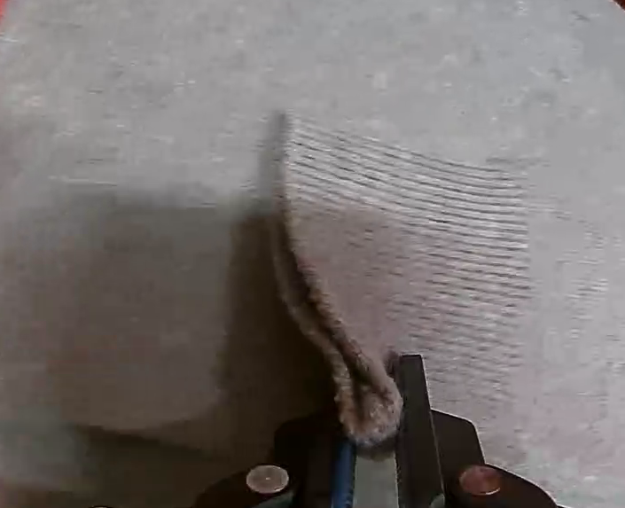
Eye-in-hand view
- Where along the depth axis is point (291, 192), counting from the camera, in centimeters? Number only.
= 13.2
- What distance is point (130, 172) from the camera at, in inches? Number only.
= 4.8
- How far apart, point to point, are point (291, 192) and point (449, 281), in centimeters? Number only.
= 4.8
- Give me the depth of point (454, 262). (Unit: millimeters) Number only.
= 144
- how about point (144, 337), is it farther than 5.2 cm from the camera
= Yes
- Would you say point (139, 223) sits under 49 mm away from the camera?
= No
